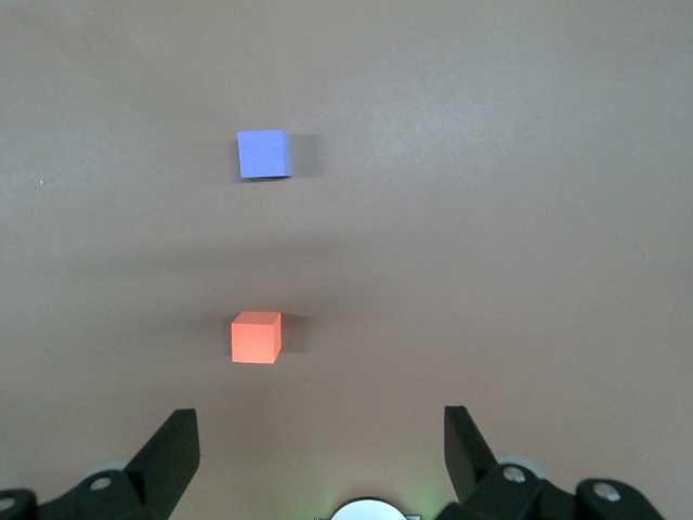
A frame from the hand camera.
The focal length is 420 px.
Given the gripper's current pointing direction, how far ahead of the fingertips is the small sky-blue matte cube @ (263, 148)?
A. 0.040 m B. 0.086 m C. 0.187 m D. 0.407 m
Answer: D
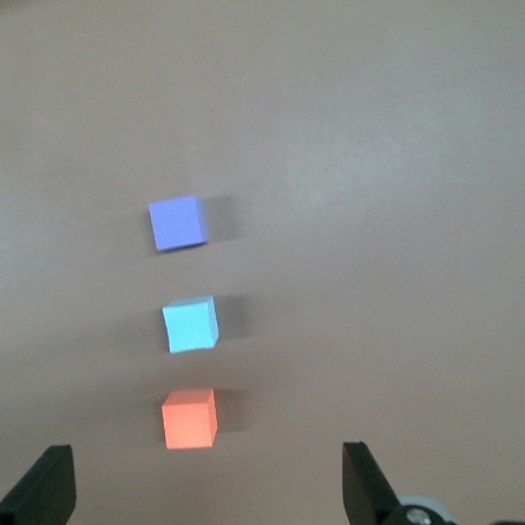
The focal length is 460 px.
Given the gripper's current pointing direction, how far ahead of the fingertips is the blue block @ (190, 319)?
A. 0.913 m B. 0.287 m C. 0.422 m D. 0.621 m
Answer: C
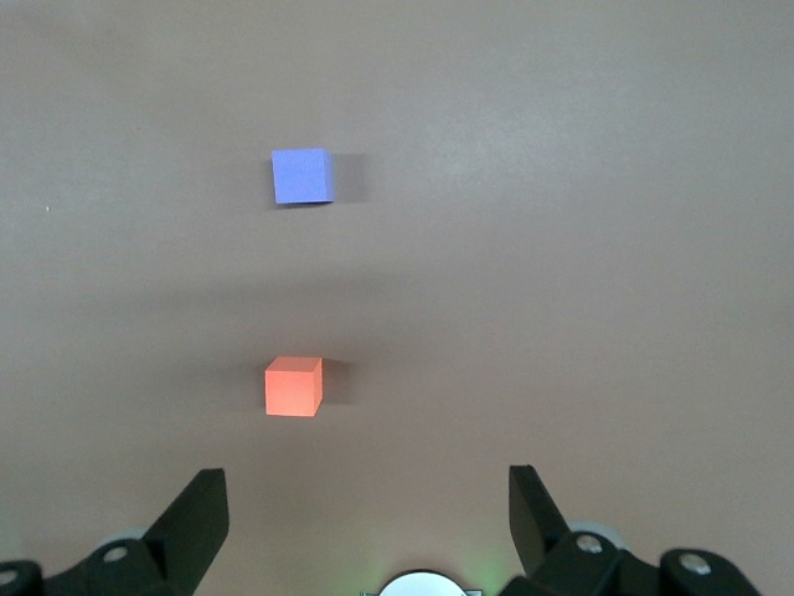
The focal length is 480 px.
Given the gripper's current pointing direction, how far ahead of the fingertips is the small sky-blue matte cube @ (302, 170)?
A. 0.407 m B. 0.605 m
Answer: A
